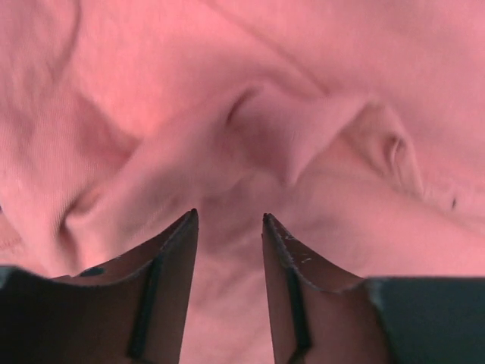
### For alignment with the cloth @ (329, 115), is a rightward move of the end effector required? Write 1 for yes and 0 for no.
1

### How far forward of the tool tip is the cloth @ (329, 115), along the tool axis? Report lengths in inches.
Estimated 0.7 inches.

